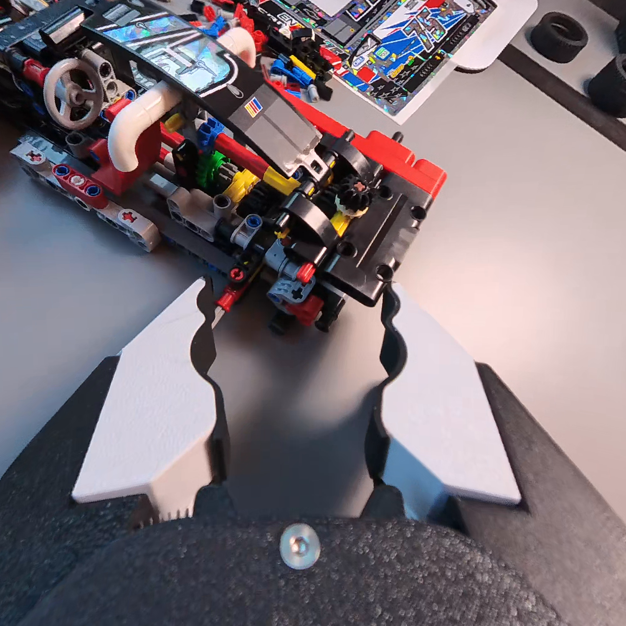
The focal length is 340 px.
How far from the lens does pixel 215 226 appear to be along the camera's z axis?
0.472 feet

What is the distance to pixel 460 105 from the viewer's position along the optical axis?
242mm

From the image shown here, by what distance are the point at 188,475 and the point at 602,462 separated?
201 mm

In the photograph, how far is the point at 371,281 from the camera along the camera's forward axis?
0.401 feet

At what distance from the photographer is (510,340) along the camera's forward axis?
18.4cm

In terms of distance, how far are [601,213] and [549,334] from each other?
0.112 metres

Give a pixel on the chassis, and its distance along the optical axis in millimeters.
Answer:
(204, 135), 129 millimeters

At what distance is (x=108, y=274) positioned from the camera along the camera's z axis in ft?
0.486

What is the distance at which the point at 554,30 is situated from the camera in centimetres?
27.7

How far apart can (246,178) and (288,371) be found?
88 millimetres

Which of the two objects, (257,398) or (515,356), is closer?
(257,398)

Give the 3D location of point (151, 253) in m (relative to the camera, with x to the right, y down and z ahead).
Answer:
(-0.077, -0.028, 0.156)

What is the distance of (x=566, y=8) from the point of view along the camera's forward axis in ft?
1.067

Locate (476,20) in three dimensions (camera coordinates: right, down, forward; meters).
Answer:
(0.126, -0.227, 0.264)

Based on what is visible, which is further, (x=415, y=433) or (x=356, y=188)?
(x=356, y=188)

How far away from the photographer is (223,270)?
5.98 inches

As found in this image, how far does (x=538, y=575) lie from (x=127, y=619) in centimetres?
5.8

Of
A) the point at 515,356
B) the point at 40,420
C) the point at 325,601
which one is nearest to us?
the point at 325,601
